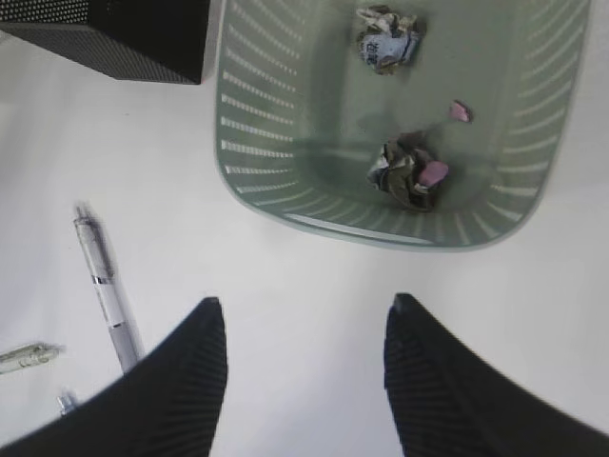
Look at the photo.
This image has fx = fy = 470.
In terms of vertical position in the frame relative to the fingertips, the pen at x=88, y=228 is further up.
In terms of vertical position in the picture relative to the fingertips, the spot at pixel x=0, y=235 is further up.
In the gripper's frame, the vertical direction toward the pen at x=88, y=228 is down.
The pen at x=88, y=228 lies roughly 27.9 centimetres from the fingertips.
